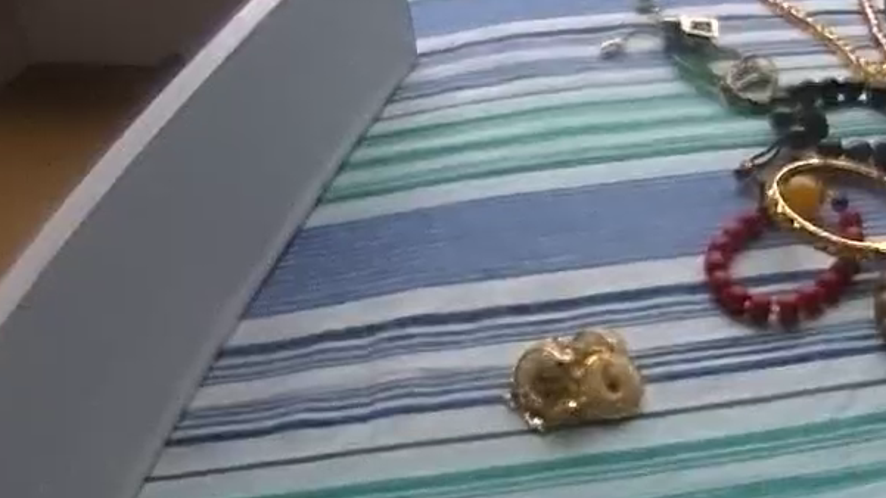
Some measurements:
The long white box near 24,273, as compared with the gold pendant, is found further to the left in the image.
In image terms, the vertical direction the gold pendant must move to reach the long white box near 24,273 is up.
